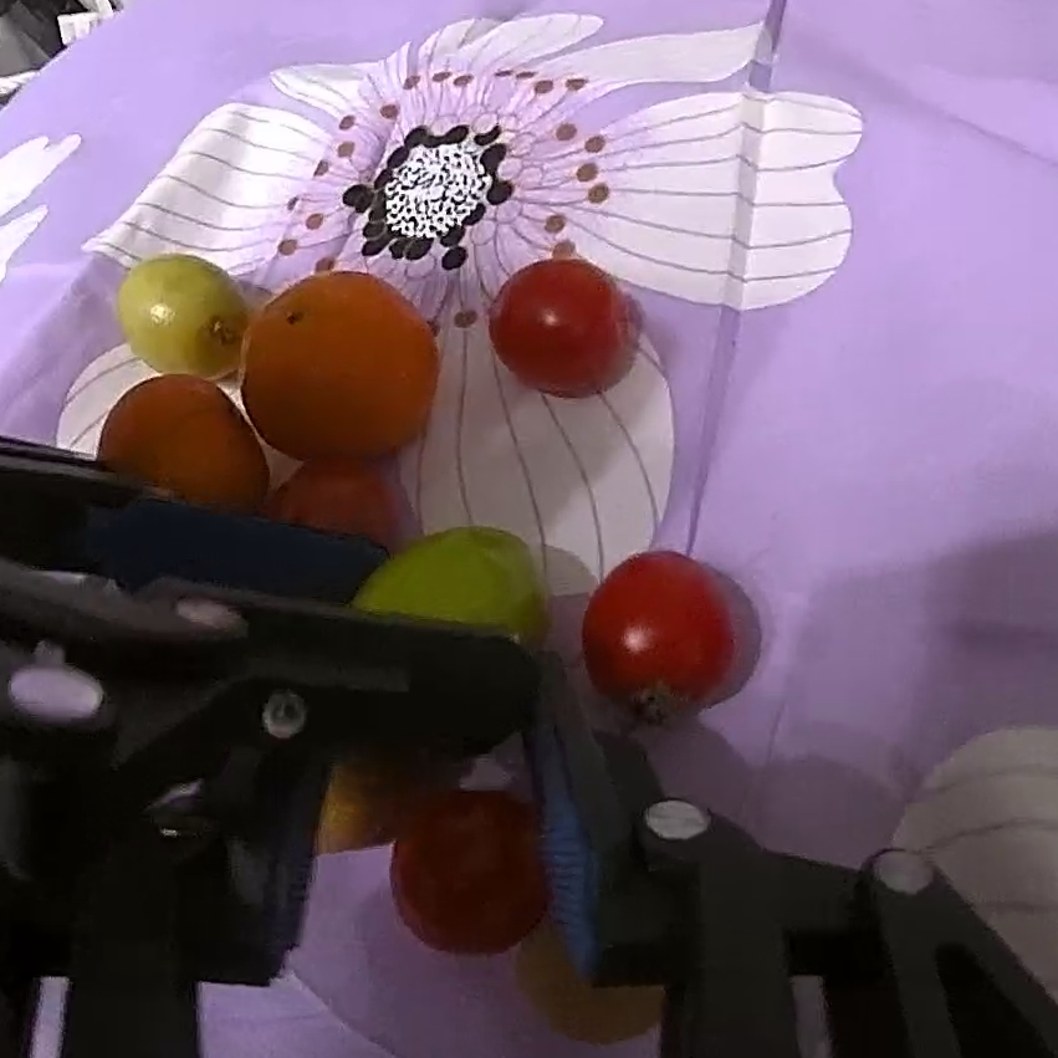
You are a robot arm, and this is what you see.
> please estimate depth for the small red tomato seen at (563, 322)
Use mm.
Its depth is about 166 mm.
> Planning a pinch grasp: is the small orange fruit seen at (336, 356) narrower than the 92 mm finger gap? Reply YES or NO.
YES
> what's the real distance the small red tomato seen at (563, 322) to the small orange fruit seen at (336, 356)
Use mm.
About 51 mm.
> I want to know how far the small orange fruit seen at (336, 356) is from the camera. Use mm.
Close to 159 mm.
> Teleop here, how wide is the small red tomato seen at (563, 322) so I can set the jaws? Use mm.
The small red tomato seen at (563, 322): about 34 mm.
